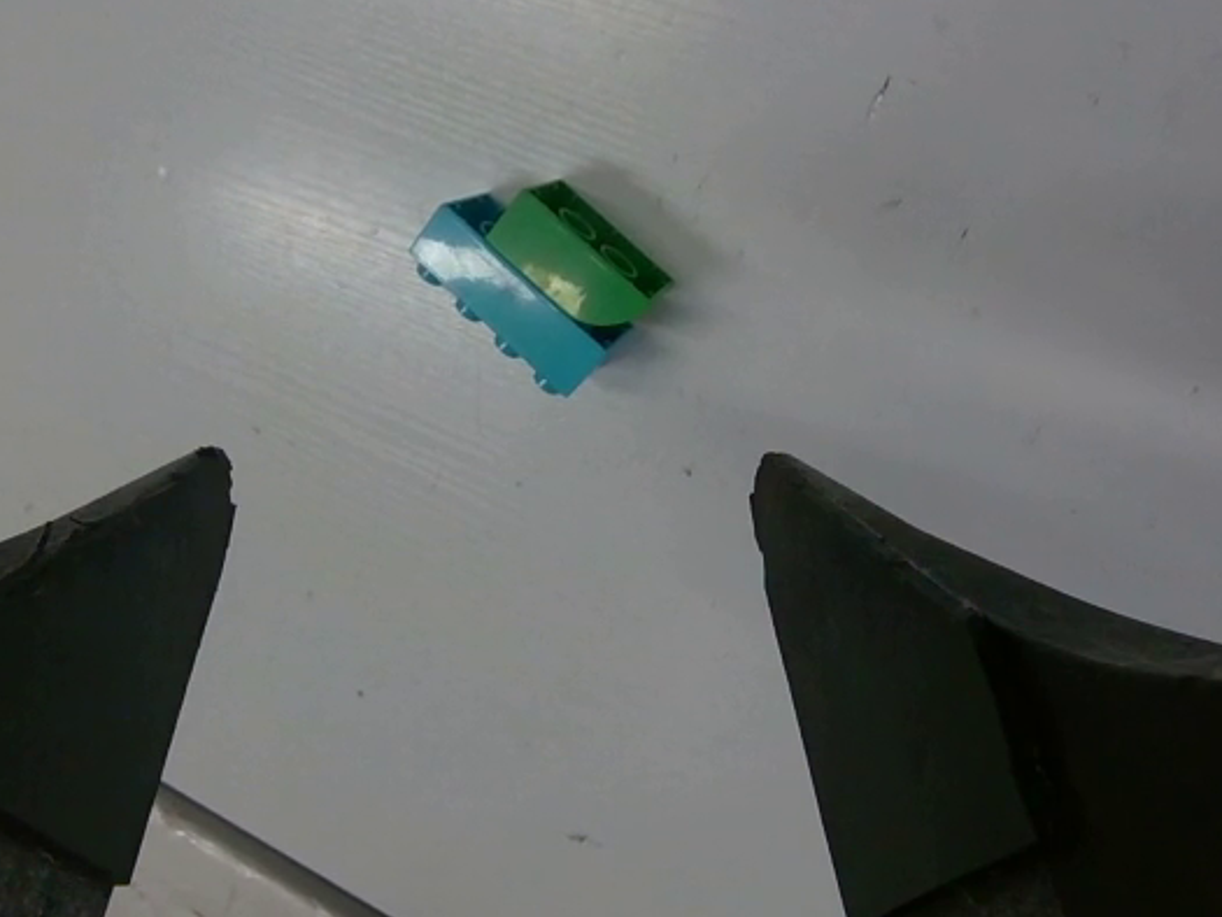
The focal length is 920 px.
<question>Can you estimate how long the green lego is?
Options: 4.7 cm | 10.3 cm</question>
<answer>4.7 cm</answer>
